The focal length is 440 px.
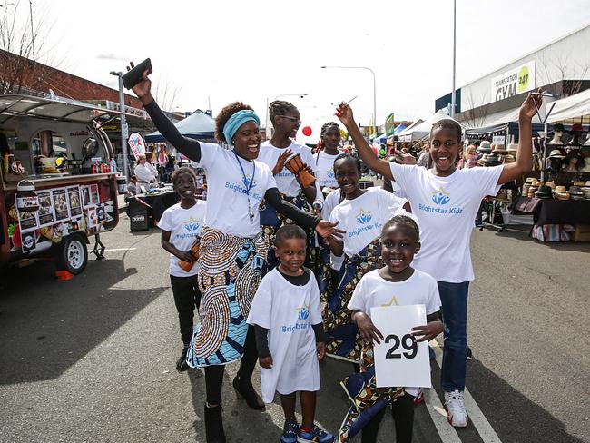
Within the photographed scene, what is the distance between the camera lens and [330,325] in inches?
136

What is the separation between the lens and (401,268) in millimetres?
2428

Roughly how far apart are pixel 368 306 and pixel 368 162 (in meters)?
1.06

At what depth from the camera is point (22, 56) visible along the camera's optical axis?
11.2 metres

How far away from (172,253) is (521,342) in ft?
11.2

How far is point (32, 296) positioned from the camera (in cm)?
622

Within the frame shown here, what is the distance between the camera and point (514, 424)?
9.59 feet

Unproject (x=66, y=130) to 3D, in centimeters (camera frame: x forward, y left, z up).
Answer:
(891, 466, 186)

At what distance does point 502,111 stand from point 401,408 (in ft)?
102

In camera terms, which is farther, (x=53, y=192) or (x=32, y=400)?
(x=53, y=192)

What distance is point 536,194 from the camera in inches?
369

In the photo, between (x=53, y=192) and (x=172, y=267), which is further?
(x=53, y=192)

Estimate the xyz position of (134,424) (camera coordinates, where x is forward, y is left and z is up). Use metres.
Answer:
(3.02, 1.11, -1.40)

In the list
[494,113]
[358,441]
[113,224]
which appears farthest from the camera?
[494,113]

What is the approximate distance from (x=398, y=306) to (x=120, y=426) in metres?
2.11

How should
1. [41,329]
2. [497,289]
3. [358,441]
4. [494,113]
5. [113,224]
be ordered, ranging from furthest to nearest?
[494,113], [113,224], [497,289], [41,329], [358,441]

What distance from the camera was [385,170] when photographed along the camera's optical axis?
3.06m

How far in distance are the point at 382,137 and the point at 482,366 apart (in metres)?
25.2

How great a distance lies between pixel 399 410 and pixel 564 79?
79.6 feet

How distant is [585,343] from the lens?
4.26 m

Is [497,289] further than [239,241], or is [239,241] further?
[497,289]

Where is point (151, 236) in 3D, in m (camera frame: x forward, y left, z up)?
(10.37, 3.41, -0.36)

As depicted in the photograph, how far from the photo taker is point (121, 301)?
5.79 metres
